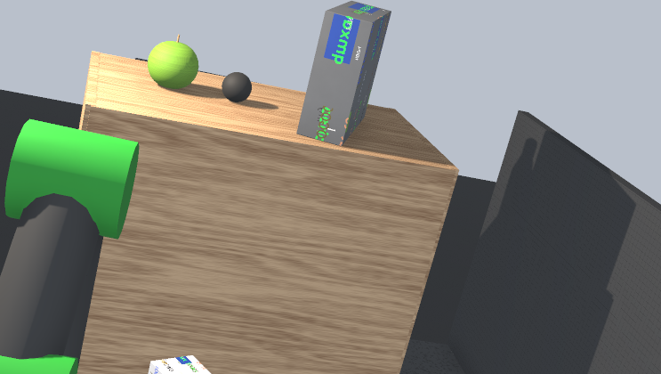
depth of the spot at pixel 66,232: 0.846 metres.
depth of the spot at pixel 87,371: 1.175 metres.
depth of the box near 342,71: 1.140 metres.
depth of the ball near 237,86: 1.230 metres.
depth of the spot at pixel 413,135: 1.320 metres.
depth of the spot at pixel 156,351: 1.186 metres.
measured distance the ball near 237,86 to the box near 342,71: 0.164 metres.
depth to the spot at pixel 177,255: 1.148 metres.
